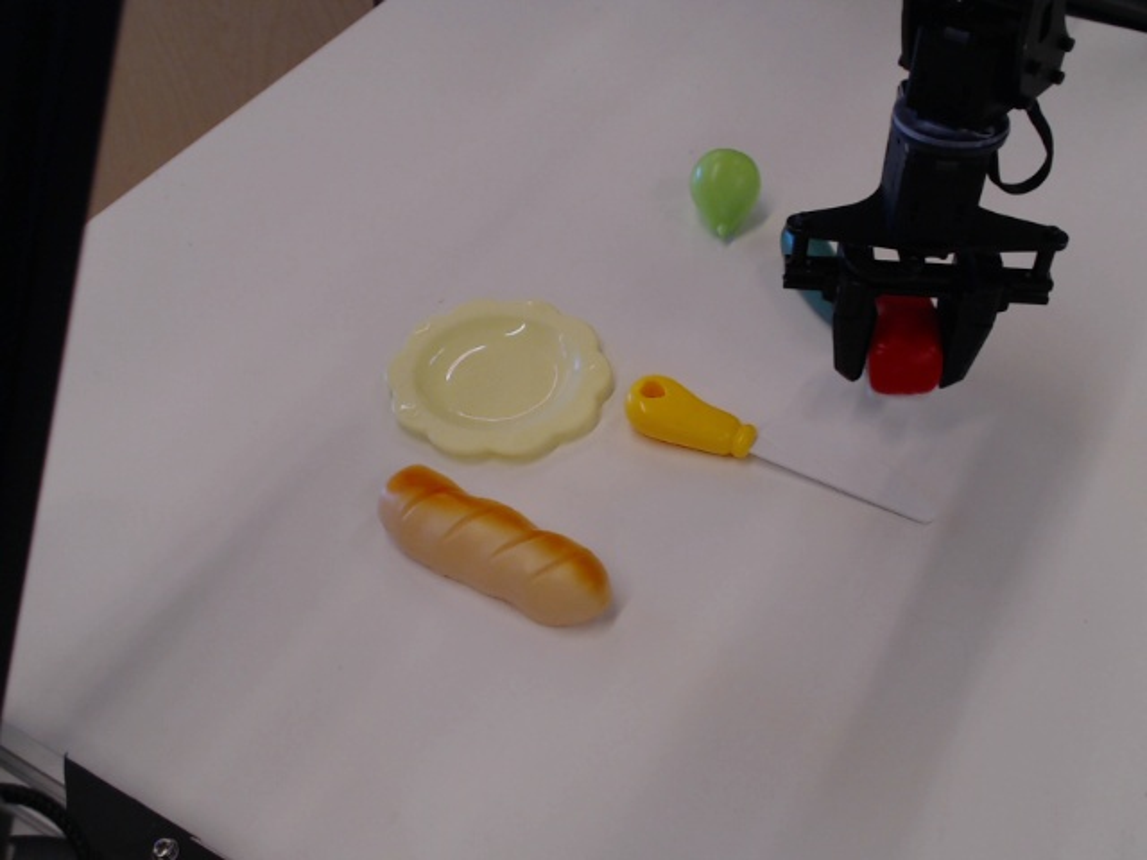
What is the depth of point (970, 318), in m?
0.42
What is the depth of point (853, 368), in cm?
44.6
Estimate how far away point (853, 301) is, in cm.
42.1
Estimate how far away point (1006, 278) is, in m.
0.41
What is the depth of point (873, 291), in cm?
41.7
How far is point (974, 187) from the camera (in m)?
0.39
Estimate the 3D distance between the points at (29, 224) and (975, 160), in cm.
31.9
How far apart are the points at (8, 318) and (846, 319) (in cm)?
34.3
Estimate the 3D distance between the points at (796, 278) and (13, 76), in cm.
34.2
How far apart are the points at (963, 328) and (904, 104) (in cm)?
9.1
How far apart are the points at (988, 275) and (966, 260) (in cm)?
1.6
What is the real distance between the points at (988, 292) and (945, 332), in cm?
3.7
